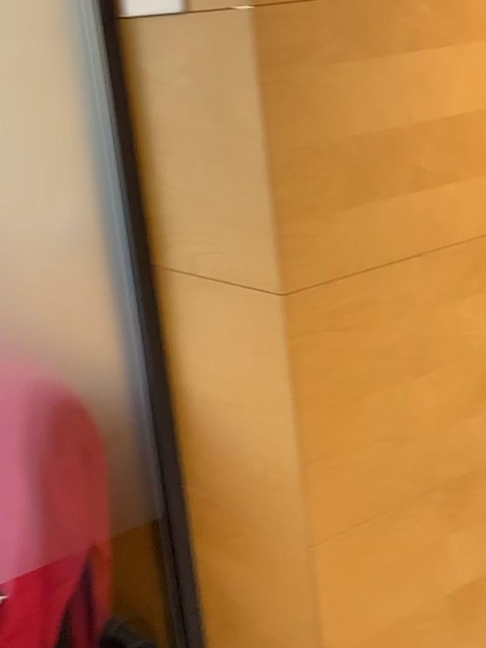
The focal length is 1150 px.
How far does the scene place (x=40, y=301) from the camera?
2.34m

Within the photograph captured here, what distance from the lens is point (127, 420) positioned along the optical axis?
8.23 feet

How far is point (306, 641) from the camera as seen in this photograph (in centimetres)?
224

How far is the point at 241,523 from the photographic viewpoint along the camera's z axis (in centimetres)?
228

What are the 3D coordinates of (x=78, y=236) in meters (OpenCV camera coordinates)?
(-0.33, -0.18, 2.36)

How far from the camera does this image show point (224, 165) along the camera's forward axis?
2.04 m

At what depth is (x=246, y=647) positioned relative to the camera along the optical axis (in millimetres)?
2403

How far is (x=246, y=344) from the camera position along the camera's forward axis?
2110 mm

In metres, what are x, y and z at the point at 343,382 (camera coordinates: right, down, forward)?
(0.19, 0.11, 2.20)

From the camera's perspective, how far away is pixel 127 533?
8.98 ft

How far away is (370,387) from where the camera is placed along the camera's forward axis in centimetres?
224
